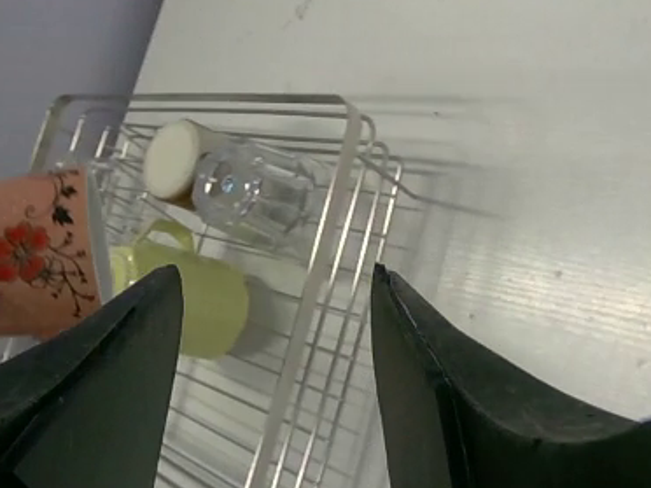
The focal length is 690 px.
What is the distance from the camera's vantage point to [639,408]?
0.39 meters

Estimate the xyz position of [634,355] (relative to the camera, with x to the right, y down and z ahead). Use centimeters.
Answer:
(17.4, 6.3, 39.8)

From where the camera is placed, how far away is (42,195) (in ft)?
0.98

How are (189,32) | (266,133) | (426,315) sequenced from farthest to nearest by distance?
(189,32), (266,133), (426,315)

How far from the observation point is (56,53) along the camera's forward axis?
0.76 meters

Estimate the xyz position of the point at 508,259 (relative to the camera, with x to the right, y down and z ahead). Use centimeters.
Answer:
(12.0, 1.0, 45.8)

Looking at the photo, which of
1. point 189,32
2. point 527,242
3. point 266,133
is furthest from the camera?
point 189,32

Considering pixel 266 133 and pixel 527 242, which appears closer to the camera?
pixel 527 242

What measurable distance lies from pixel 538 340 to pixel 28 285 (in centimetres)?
29.9

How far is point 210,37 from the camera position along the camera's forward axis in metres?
0.73

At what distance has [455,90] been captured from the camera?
51.5 cm

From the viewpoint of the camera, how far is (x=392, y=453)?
0.379 ft

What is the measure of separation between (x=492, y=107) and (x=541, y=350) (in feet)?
0.57

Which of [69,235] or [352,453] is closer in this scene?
[69,235]

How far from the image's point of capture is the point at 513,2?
50.1cm

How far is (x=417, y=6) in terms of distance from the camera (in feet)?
1.83

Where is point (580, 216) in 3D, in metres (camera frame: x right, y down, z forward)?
(0.159, -0.018, 0.435)

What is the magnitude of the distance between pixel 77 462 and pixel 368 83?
20.37 inches

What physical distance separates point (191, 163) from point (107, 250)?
0.20 m

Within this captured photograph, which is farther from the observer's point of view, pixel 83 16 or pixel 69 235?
pixel 83 16

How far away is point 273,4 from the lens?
67.3 centimetres

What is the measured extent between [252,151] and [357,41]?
0.590 ft

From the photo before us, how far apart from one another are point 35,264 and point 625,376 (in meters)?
0.32
